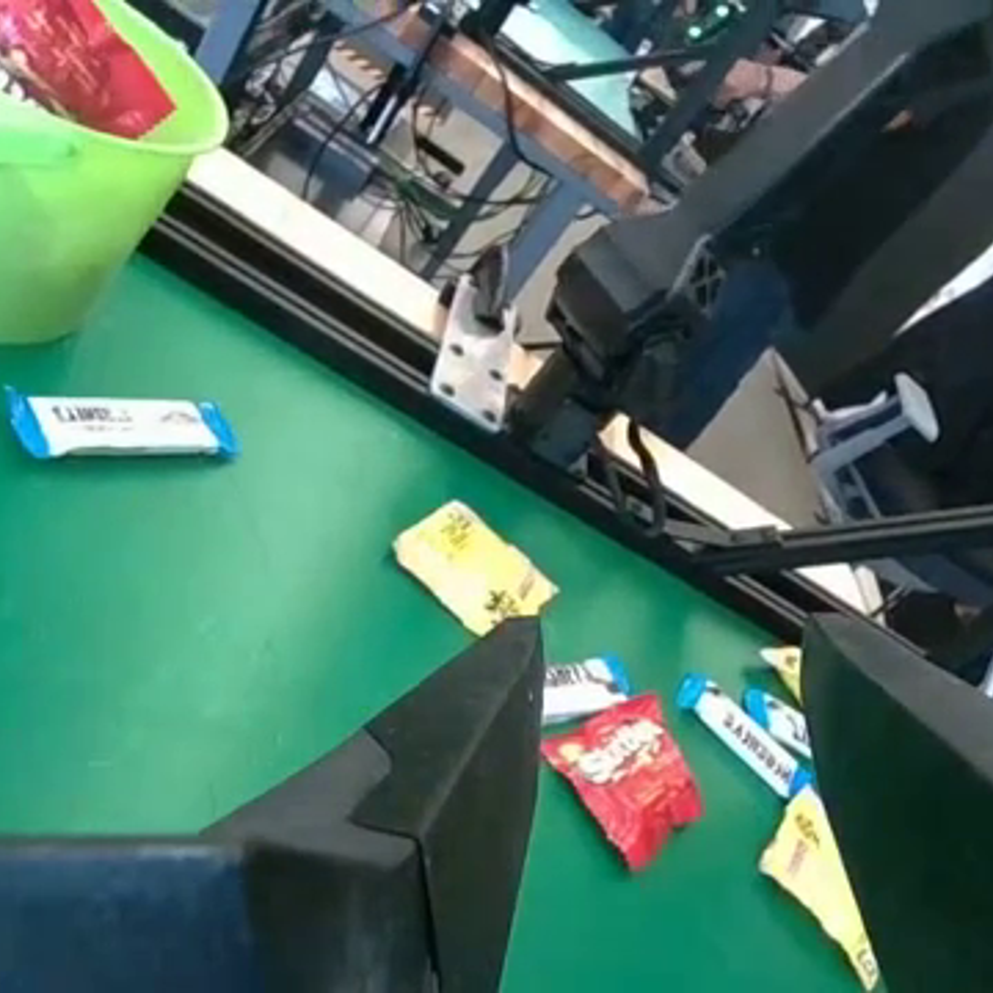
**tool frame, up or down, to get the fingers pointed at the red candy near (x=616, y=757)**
Down.

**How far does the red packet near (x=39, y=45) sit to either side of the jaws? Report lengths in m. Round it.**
Left by 0.23 metres.

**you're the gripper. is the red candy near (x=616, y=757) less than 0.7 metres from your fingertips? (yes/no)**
Yes.

